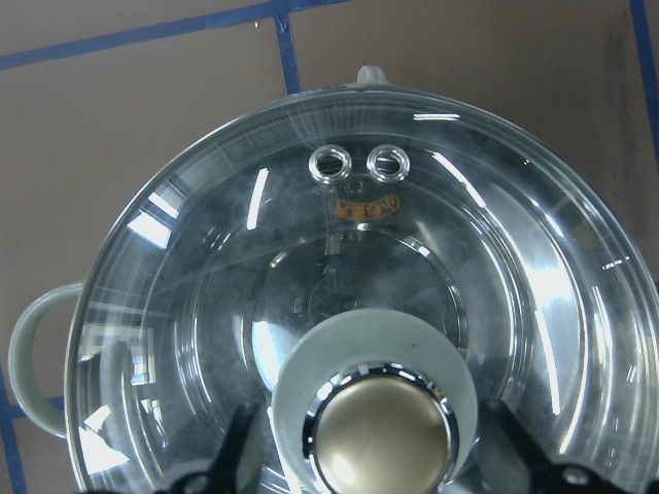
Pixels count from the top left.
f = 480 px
Query: Distance of the beige knob at pixel (382, 438) from the lens? Round it. Reply in plain English.
Result: The estimated depth of the beige knob at pixel (382, 438) from the camera is 5 inches.
Query: How far away from the viewer does the surface at (581, 142) sit? Round it. Reply in plain English.
Result: Along the camera's viewing axis, the surface at (581, 142) is 13 inches out.
Query: Is it the surface at (102, 84) or the surface at (143, 329) that's farther from the camera? Reply in plain English.
Result: Between the surface at (102, 84) and the surface at (143, 329), the object deeper in the scene is the surface at (102, 84).
Query: I need the depth offset of the surface at (229, 91) relative to the surface at (337, 105), please. Round it. Reply in plain English.
Result: The camera's distance to the surface at (229, 91) is greater than its distance to the surface at (337, 105) by 5 inches.
Query: Say the depth of the surface at (355, 157). Round it. Reply in plain English.
Result: From where the picture was taken, the surface at (355, 157) is about 8 inches away.
Query: is the surface at (429, 99) further away than 15 inches from cam
(yes/no)
Result: no
